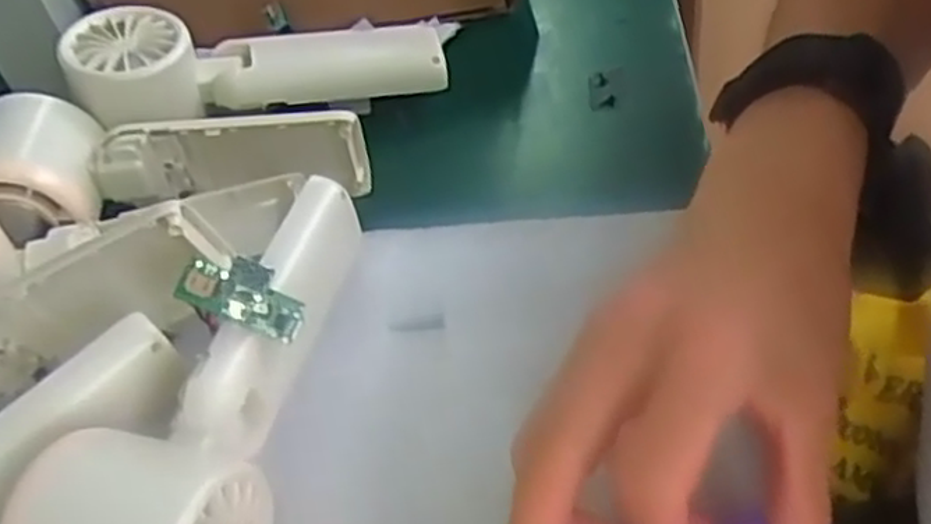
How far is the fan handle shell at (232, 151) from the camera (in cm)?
39.0
